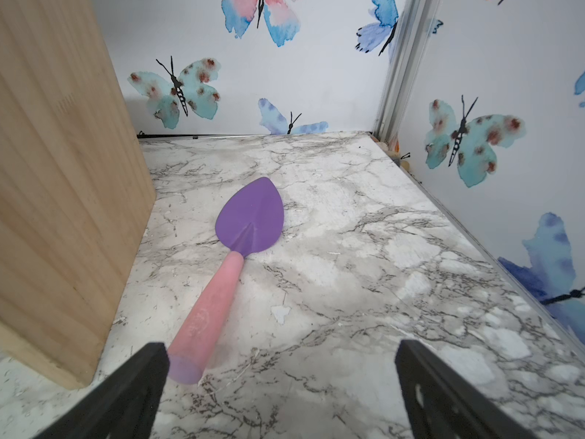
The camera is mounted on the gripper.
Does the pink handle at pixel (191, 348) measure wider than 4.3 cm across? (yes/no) no
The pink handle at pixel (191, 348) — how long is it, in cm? 10.1 cm
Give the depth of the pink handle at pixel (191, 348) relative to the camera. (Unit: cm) 14.5 cm
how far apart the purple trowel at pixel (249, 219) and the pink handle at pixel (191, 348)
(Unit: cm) 14.3 cm
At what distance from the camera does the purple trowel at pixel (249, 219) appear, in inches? 10.5 in
